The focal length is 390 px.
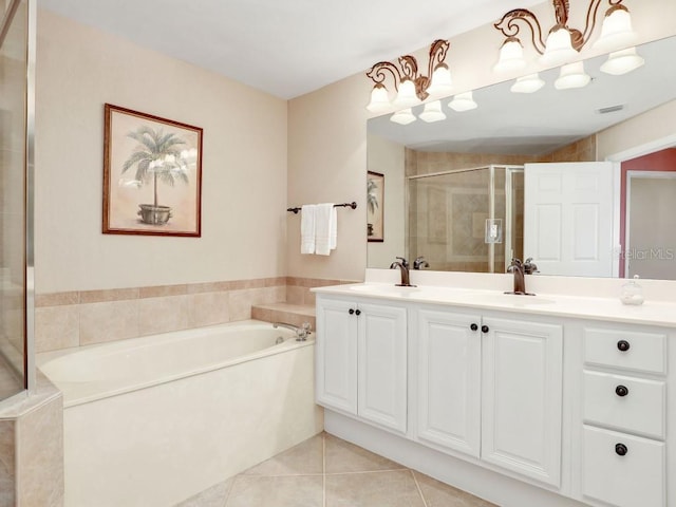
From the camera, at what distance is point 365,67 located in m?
2.75

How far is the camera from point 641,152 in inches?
70.5

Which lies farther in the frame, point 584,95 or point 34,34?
point 584,95

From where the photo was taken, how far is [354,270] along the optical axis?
2895 mm

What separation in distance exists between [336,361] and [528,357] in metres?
1.08

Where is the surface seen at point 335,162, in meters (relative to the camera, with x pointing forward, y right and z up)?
(3.00, -0.02, 0.70)

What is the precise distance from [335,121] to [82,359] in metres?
2.25

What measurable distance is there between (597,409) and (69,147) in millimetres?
2799

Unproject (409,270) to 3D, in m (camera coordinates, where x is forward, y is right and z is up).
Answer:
(2.56, 0.46, -0.11)

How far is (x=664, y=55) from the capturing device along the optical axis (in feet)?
5.64

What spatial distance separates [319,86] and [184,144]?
1130mm

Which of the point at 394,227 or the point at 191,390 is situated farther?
the point at 394,227

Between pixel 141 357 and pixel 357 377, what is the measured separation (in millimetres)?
1285

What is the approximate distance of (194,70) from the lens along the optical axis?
274cm

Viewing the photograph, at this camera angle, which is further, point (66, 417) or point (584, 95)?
point (584, 95)

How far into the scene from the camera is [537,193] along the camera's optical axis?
2.06m

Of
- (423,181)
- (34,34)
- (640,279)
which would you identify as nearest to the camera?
(34,34)

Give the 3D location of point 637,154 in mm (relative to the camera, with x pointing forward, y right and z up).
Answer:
(1801, 1371, 452)

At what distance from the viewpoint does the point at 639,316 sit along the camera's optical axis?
1.38 meters

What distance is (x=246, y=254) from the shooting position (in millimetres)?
3082

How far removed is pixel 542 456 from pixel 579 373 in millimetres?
380

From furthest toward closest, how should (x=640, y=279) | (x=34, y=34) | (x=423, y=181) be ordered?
(x=423, y=181), (x=640, y=279), (x=34, y=34)

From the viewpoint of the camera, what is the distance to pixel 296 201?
3.30 metres
